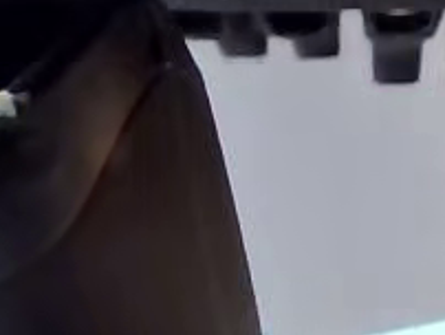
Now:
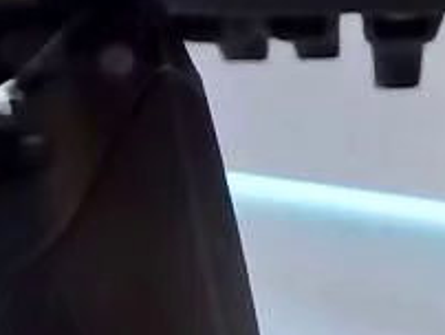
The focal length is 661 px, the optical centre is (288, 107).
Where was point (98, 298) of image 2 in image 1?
on the gripper
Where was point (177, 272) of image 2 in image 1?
on the gripper
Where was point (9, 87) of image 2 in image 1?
on the gripper
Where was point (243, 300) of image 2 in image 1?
on the gripper
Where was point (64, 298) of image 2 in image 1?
on the gripper
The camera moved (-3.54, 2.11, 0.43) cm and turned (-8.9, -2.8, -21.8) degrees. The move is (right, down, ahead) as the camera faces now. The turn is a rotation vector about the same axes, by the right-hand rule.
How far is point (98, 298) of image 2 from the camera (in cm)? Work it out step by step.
Same point in image 1: it moves with the camera, so can't triangulate
Estimated depth ≈ 6.4 cm
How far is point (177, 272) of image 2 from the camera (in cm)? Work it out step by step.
Same point in image 1: it moves with the camera, so can't triangulate
Estimated depth ≈ 7.5 cm
